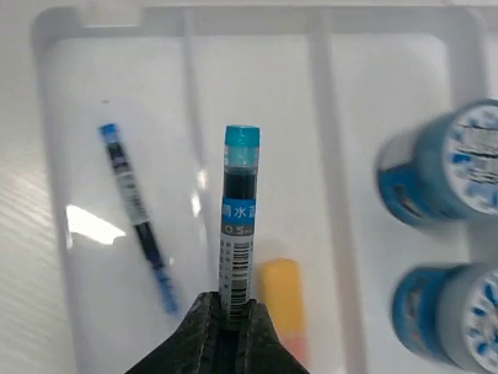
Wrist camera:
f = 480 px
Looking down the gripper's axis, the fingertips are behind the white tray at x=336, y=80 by 202 millimetres.
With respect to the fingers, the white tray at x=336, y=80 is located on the right.
